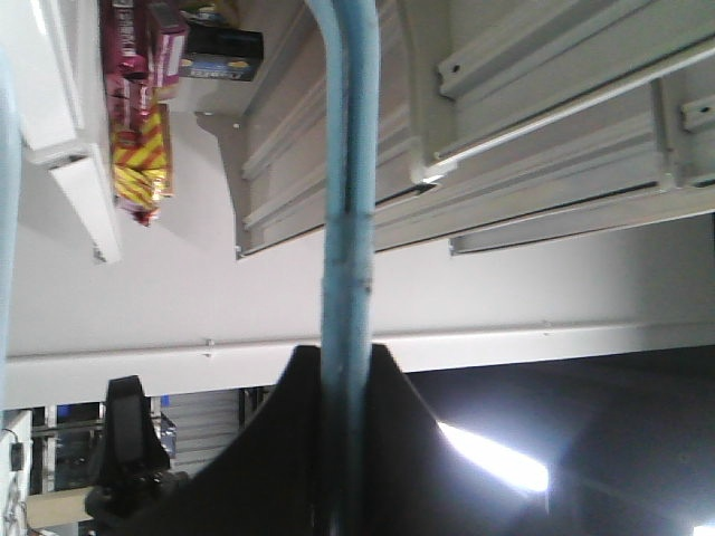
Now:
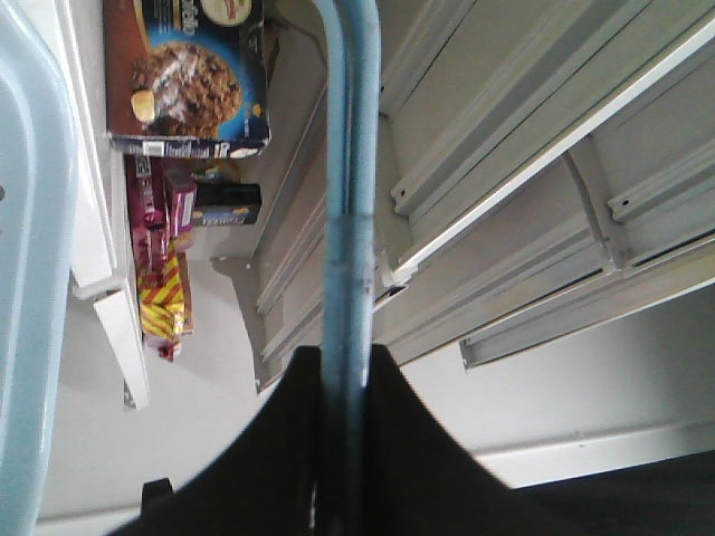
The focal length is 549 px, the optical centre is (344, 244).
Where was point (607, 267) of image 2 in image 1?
[663, 181]
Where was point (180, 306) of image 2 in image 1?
[160, 172]
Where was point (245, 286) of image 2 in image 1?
[231, 147]
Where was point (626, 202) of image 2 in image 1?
[706, 109]
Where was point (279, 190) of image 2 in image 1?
[280, 41]
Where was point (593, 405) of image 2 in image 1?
[565, 299]
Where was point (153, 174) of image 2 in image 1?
[135, 8]
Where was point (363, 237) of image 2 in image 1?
moved
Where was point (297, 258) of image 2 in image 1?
[295, 126]
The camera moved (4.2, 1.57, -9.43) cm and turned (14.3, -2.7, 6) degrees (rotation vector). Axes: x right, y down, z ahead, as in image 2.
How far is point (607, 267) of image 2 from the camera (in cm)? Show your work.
Match in image 1: (663, 181)
Lens distortion: small
Corrected for the turn = (663, 181) rotated by (-14.3, 2.7, -6) degrees = (696, 283)
Disparity in x = 696 - 607 = 89 px
Pixels from centre = 696 - 344 = 352 px
Depth = (focal length × move right - pixels from centre × move ahead) / disparity = (549 × 4.2 - 352 × (-9.43)) / 89 = (2305.8 - (-3319.36)) / 89 = 5625.16 / 89 = 63.2 cm
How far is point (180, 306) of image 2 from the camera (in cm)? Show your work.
Match in image 1: (160, 172)
Lens distortion: small
Corrected for the turn = (160, 172) rotated by (-14.3, 2.7, -6) degrees = (189, 328)
Disparity in y = 328 - 306 = 22 px
Pixels from centre = 328 - 244 = 84 px
Depth = (focal length × move down - pixels from centre × move ahead) / disparity = (549 × 1.57 - 84 × (-9.43)) / 22 = (861.93 - (-792.12)) / 22 = 1654.05 / 22 = 75.2 cm
